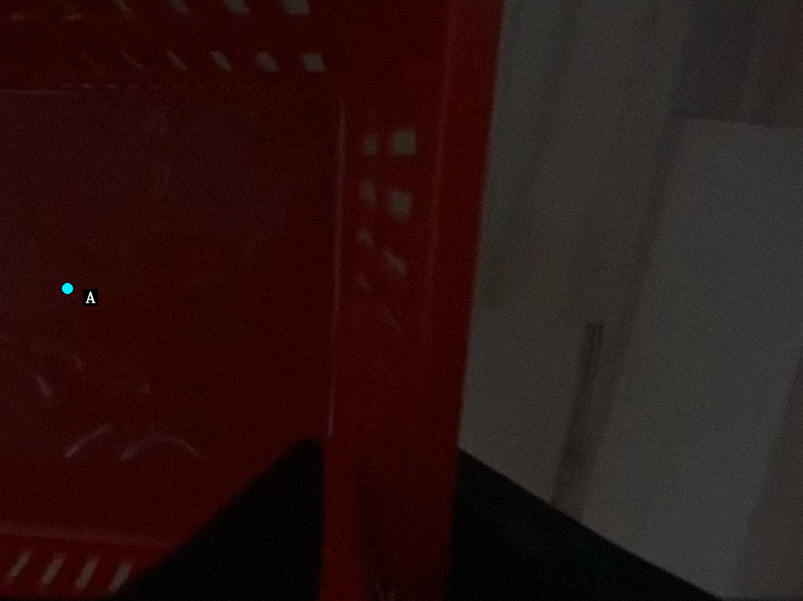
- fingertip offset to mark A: 7 cm left; 1 cm up; 7 cm forward
